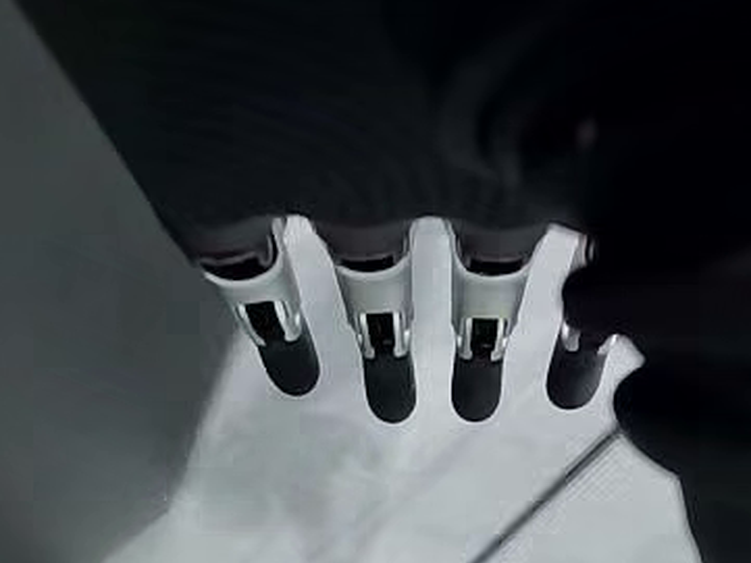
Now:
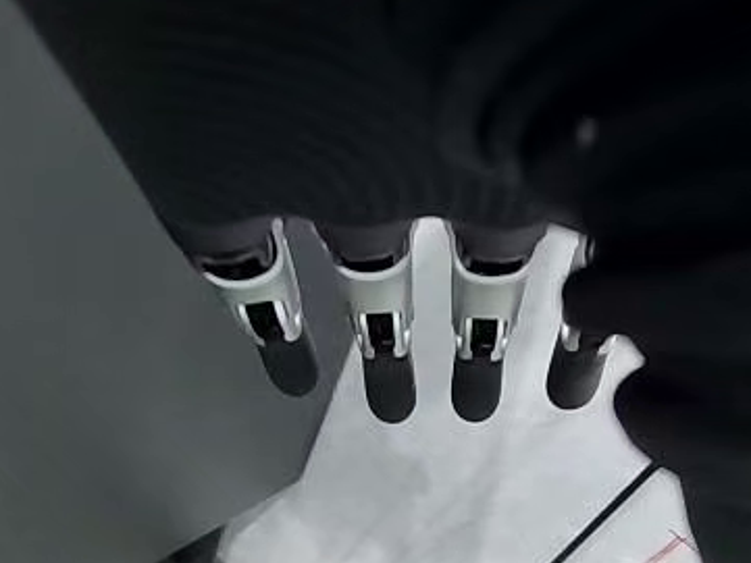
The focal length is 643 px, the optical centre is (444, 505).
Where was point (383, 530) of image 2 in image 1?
out of view
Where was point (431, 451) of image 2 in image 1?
[308, 492]
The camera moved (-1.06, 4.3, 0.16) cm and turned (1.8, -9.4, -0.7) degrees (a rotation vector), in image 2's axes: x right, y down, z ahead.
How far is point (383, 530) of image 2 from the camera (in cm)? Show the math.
In image 1: out of view, so can't triangulate
Depth by eye: about 52.4 cm
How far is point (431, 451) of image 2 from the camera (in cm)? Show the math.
In image 1: (308, 492)
Lens distortion: small
Corrected for the turn = (308, 492) rotated by (-1.8, 9.4, 0.7) degrees = (416, 511)
Parallax in y = 511 - 451 = 60 px
Pixels from centre = 511 - 505 = 6 px
Depth = (focal length * move down - pixels from centre * move ahead) / parallax = (643 * 4.3 - 6 * 0.16) / 60 = (2764.9 - 0.96) / 60 = 2763.94 / 60 = 46.1 cm
